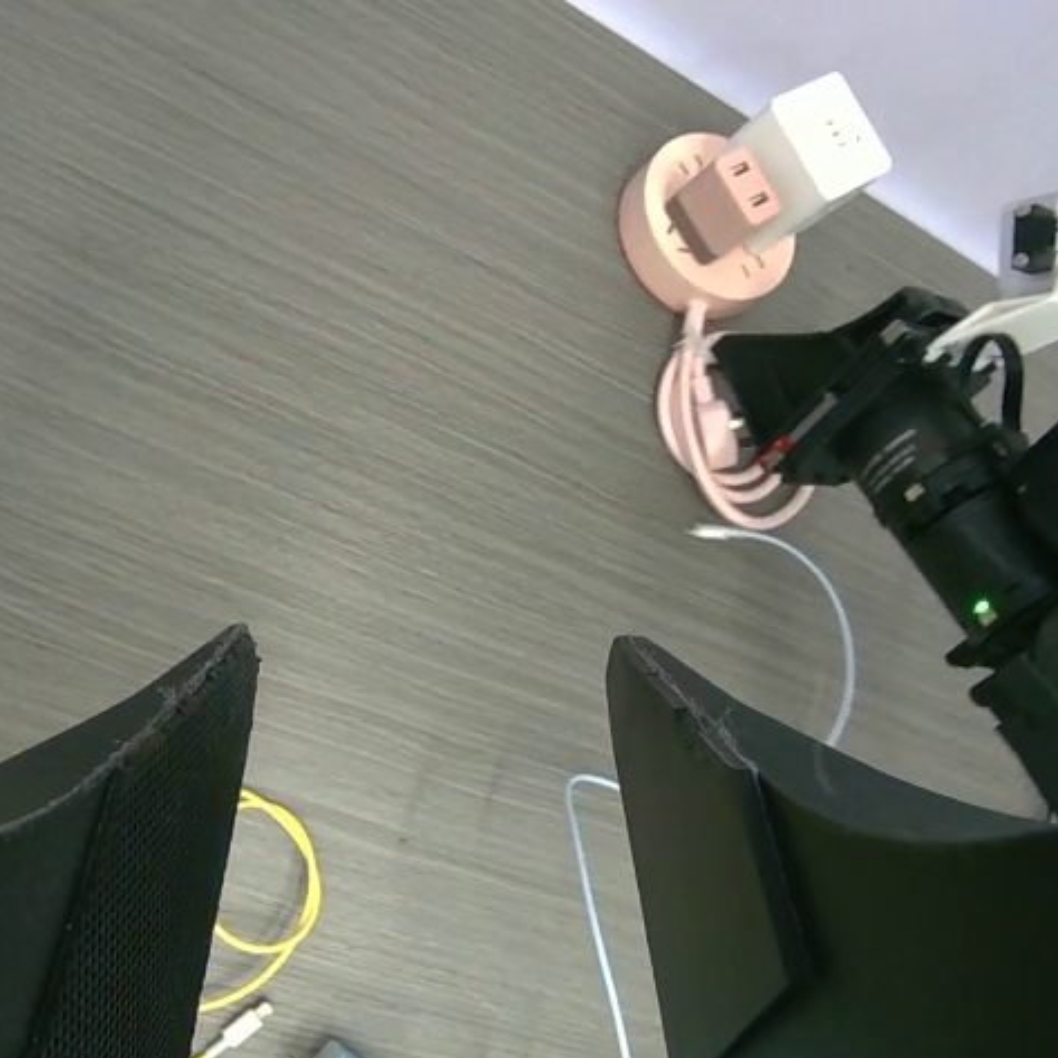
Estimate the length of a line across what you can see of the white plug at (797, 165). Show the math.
Real span ≈ 5.8 cm
Edge pixels: (765, 109), (824, 211)
Span in pixels = √((824 - 765)² + (211 - 109)²) = 118 px
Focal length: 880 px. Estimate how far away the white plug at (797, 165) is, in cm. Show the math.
Distance from the camera = focal length × real span / span in pixels = 880 × 5.8 / 118 = 43.3 cm
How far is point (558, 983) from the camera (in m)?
0.41
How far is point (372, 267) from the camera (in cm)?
44.1
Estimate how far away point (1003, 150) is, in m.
0.52
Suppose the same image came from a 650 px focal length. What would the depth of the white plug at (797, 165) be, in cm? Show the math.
Distance from the camera = focal length × real span / span in pixels = 650 × 5.8 / 118 = 31.9 cm
